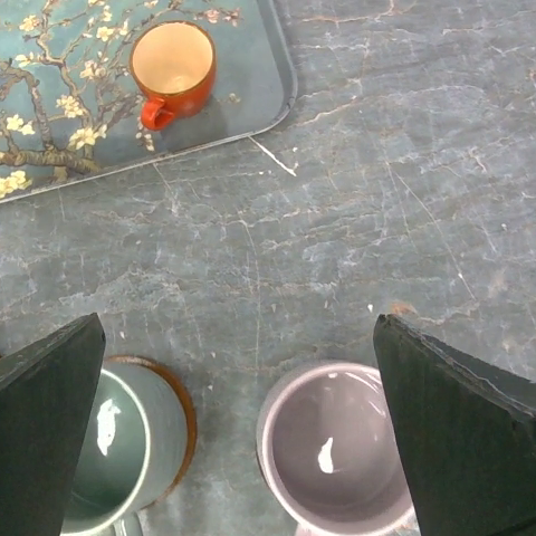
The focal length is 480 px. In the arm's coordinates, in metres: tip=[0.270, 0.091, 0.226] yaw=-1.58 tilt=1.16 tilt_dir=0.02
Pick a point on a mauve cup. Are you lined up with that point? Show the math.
Mauve cup: at (328, 455)
Going straight down, the gripper lands at: (263, 369)
Offset right in the image ≈ 0.045 m
Offset up in the image ≈ -0.060 m
Image right, in the arm's axes = (cos(yaw), sin(yaw)) = (cos(-1.58), sin(-1.58)) = (-0.009, -1.000)
Image up, in the arm's axes = (-sin(yaw), cos(yaw)) = (1.000, -0.009)
Move = offset right × image right + offset up × image up = 0.045 × (-0.009, -1.000) + (-0.060) × (1.000, -0.009) = (-0.060, -0.044) m
Target = tip + move = (0.270, 0.091) + (-0.060, -0.044) = (0.210, 0.047) m
Length of the move = √((-0.060)² + (-0.044)²) = 0.074 m
Lined up (within 0.02 m)? 0.074 ≥ 0.02, so no
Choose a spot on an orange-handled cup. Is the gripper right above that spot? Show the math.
Orange-handled cup: at (173, 50)
Going straight down, the gripper lands at: (263, 369)
Offset right in the image ≈ -0.061 m
Offset up in the image ≈ 0.228 m
Image right, in the arm's axes = (cos(yaw), sin(yaw)) = (cos(-1.58), sin(-1.58)) = (-0.009, -1.000)
Image up, in the arm's axes = (-sin(yaw), cos(yaw)) = (1.000, -0.009)
Move = offset right × image right + offset up × image up = -0.061 × (-0.009, -1.000) + 0.228 × (1.000, -0.009) = (0.229, 0.059) m
Target = tip + move = (0.270, 0.091) + (0.229, 0.059) = (0.499, 0.150) m
Length of the move = √(0.229² + 0.059²) = 0.236 m
Lined up (within 0.02 m)? 0.236 ≥ 0.02, so no
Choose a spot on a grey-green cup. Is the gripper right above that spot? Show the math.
Grey-green cup: at (127, 419)
Going straight down, the gripper lands at: (263, 369)
Offset right in the image ≈ -0.100 m
Offset up in the image ≈ -0.036 m
Image right, in the arm's axes = (cos(yaw), sin(yaw)) = (cos(-1.58), sin(-1.58)) = (-0.009, -1.000)
Image up, in the arm's axes = (-sin(yaw), cos(yaw)) = (1.000, -0.009)
Move = offset right × image right + offset up × image up = -0.100 × (-0.009, -1.000) + (-0.036) × (1.000, -0.009) = (-0.035, 0.100) m
Target = tip + move = (0.270, 0.091) + (-0.035, 0.100) = (0.235, 0.191) m
Length of the move = √((-0.035)² + 0.100²) = 0.106 m
Lined up (within 0.02 m)? 0.106 ≥ 0.02, so no
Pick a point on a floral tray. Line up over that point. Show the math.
Floral tray: at (19, 127)
Going straight down, the gripper lands at: (263, 369)
Offset right in the image ≈ -0.208 m
Offset up in the image ≈ 0.205 m
Image right, in the arm's axes = (cos(yaw), sin(yaw)) = (cos(-1.58), sin(-1.58)) = (-0.009, -1.000)
Image up, in the arm's axes = (-sin(yaw), cos(yaw)) = (1.000, -0.009)
Move = offset right × image right + offset up × image up = -0.208 × (-0.009, -1.000) + 0.205 × (1.000, -0.009) = (0.207, 0.206) m
Target = tip + move = (0.270, 0.091) + (0.207, 0.206) = (0.477, 0.297) m
Length of the move = √(0.207² + 0.206²) = 0.292 m
Already lined up (within 0.02 m)? 0.292 ≥ 0.02, so no
